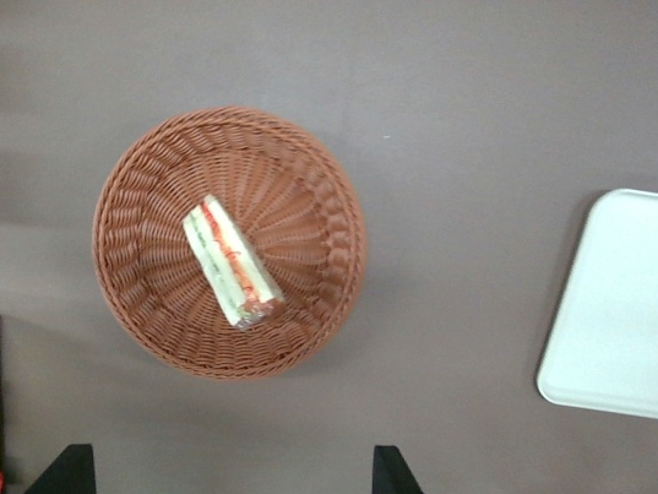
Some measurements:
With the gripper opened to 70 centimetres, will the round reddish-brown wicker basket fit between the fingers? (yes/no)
yes
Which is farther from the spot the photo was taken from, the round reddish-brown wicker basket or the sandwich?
the round reddish-brown wicker basket
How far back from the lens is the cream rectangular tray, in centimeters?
about 56.6 centimetres
